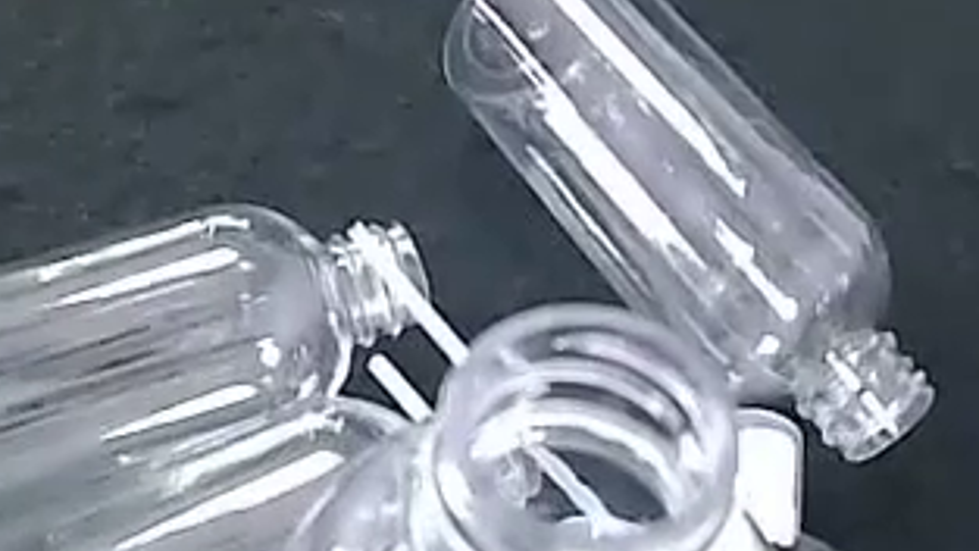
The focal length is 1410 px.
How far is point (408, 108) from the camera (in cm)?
27.6
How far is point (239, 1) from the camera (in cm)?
28.9
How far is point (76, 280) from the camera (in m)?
0.23
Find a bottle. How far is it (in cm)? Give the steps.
Location: (720, 230)
Opposite edges: (611, 280), (780, 122)
Size in the image = sqrt((780 - 611)^2 + (280 - 122)^2) = 231 px
Real size ≈ 4.0 cm
Depth = focal length * real size / size in the image = 1410 * 4.0 / 231 = 24.4 cm
